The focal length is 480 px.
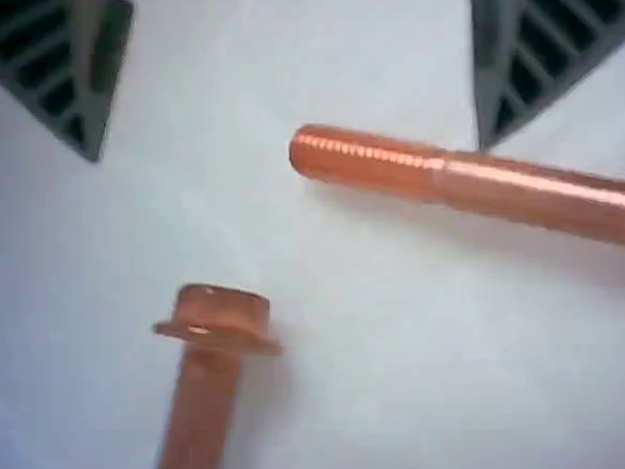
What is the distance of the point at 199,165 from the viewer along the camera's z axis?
165mm

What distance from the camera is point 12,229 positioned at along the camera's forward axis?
0.17m

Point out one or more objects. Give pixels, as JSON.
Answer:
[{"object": "white sheet", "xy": [415, 370]}]

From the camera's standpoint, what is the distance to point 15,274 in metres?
0.17

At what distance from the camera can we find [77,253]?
0.17 m

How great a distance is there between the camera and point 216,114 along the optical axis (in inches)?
6.42

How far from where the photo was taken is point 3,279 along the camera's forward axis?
16.8 centimetres

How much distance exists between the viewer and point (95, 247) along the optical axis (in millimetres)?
167
